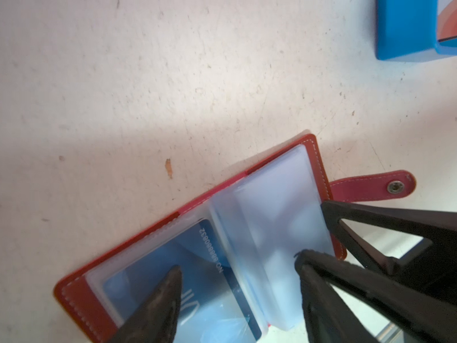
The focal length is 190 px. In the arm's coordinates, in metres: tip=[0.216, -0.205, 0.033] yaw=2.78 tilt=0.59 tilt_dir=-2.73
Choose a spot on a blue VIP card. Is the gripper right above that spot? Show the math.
Blue VIP card: pixel (216, 315)
Spot straight below the gripper: (227, 262)
Offset right in the picture ≈ -0.007 m
Offset up in the picture ≈ -0.027 m
Picture right, in the arm's axes = (cos(yaw), sin(yaw)) = (cos(2.78), sin(2.78)) = (-0.935, 0.354)
Picture up, in the arm's axes = (-sin(yaw), cos(yaw)) = (-0.354, -0.935)
Move = offset right × picture right + offset up × picture up = -0.007 × (-0.935, 0.354) + (-0.027) × (-0.354, -0.935) = (0.016, 0.023) m
Target = tip + move = (0.216, -0.205) + (0.016, 0.023) = (0.232, -0.182) m
Length of the move = √(0.016² + 0.023²) = 0.028 m
Lined up (within 0.02 m)? 0.028 ≥ 0.02, so no
